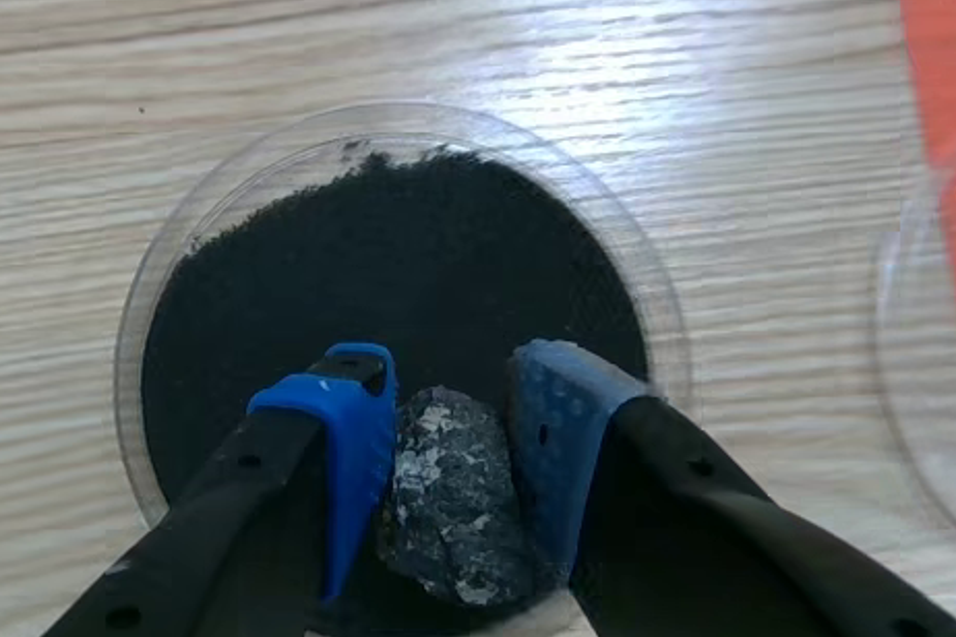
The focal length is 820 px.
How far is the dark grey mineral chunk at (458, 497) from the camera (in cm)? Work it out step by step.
True size ≈ 2.5 cm
Edge pixels: (381, 516), (512, 485)
Size in the image = √((512 − 381)² + (516 − 485)²) = 135 px
Depth = focal length × true size / size in the image = 820 × 2.5 / 135 = 15.2 cm
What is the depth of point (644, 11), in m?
0.15
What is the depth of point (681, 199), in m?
0.15
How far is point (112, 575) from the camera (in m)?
0.09
